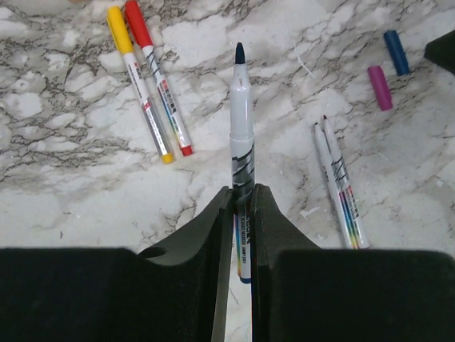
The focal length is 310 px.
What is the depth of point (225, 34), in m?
0.281
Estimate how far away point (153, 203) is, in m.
0.278
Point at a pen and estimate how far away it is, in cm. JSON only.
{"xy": [114, 17], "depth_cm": 26.4}
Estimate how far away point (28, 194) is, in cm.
27.1
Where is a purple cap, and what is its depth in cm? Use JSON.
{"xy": [376, 73], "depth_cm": 28.2}
